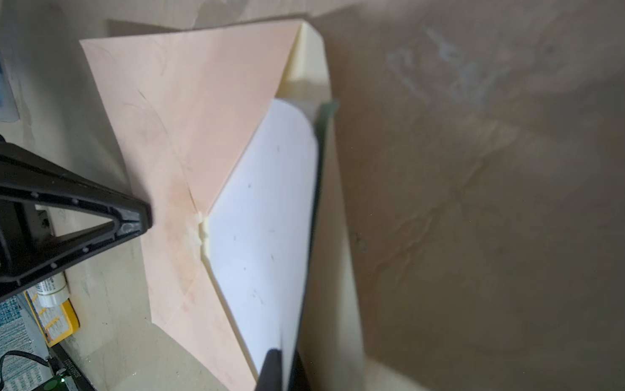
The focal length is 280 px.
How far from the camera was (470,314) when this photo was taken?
0.08m

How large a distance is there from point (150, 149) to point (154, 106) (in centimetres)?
2.2

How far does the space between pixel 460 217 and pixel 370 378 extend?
0.205 ft

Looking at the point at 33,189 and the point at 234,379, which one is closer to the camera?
the point at 33,189

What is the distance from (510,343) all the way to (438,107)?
0.187 ft

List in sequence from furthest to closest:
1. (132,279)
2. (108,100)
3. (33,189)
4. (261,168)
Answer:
(132,279)
(108,100)
(33,189)
(261,168)

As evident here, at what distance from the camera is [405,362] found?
91mm

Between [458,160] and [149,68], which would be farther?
[149,68]

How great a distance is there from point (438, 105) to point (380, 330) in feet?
0.21

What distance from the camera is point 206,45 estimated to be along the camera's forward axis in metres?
0.10

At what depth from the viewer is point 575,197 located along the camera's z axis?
2.44 inches

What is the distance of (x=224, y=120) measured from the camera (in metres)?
0.10

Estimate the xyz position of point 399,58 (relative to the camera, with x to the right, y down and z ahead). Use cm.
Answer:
(2.0, -3.0, 7.0)

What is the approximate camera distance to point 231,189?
106 mm

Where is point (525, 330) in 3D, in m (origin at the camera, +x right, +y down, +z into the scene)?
(0.050, 0.030, 0.072)

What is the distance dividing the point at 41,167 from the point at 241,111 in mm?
116

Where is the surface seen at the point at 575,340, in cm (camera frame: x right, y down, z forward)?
(5.7, 3.0, 6.8)

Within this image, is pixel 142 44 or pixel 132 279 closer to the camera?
pixel 142 44

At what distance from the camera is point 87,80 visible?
0.15 meters

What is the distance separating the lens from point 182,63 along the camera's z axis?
0.10m

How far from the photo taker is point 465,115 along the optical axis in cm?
6.7

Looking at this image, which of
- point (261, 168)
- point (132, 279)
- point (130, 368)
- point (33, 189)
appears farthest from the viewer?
point (130, 368)

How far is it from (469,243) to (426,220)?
1.1 cm
